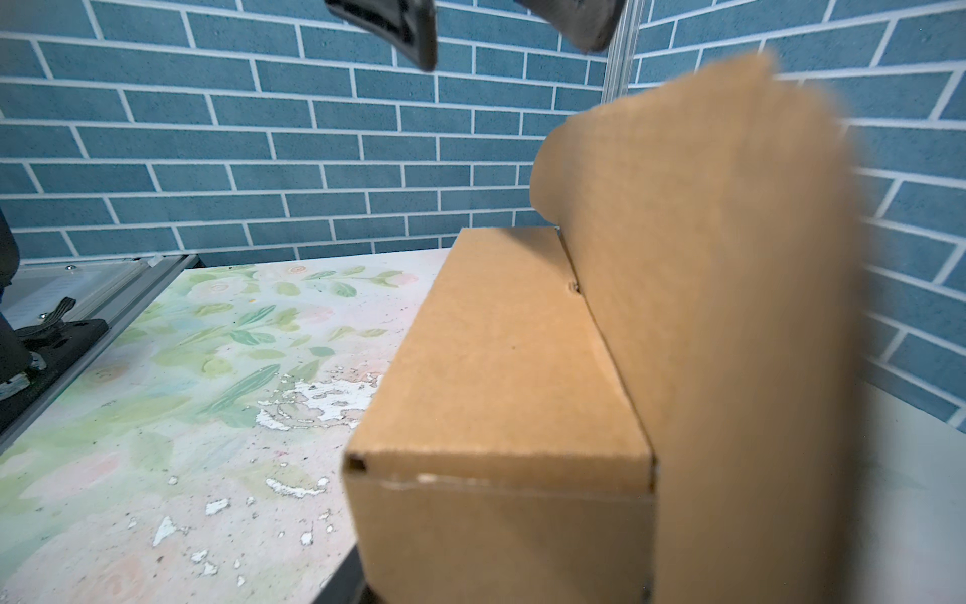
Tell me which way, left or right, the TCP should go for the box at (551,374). right
